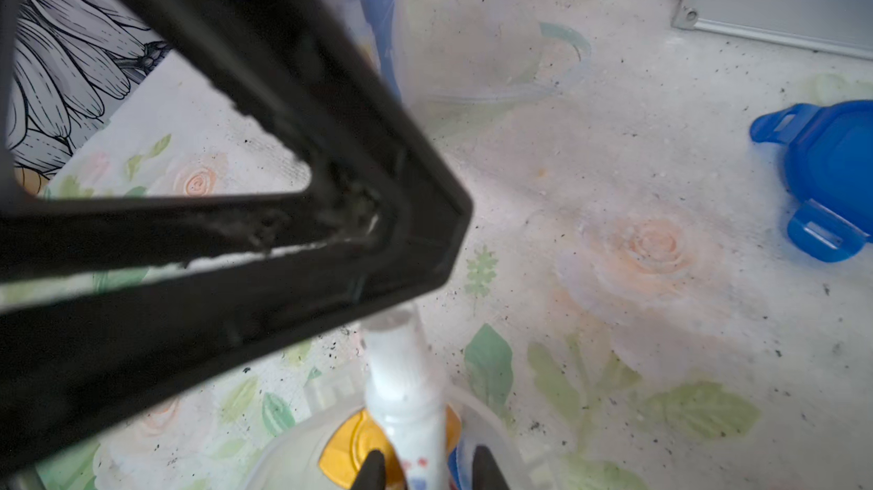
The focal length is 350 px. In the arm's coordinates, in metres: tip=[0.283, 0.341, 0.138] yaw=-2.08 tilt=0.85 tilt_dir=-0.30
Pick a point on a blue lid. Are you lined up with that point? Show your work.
Blue lid: at (842, 138)
Where the gripper would land if it went straight down: (428, 463)
Gap right in the picture ≈ 0.226 m
Gap up in the picture ≈ 0.156 m
Picture right, in the arm's axes = (cos(yaw), sin(yaw)) = (cos(-2.08), sin(-2.08)) = (-0.487, -0.873)
Picture up, in the arm's axes = (-sin(yaw), cos(yaw)) = (0.873, -0.487)
Move = gap right × picture right + gap up × picture up = 0.226 × (-0.487, -0.873) + 0.156 × (0.873, -0.487) = (0.026, -0.273) m
New position = tip + move = (0.283, 0.341) + (0.026, -0.273) = (0.309, 0.068) m
Distance to move = √(0.026² + (-0.273)²) = 0.274 m
Lined up (within 0.02 m)? 0.274 ≥ 0.02, so no
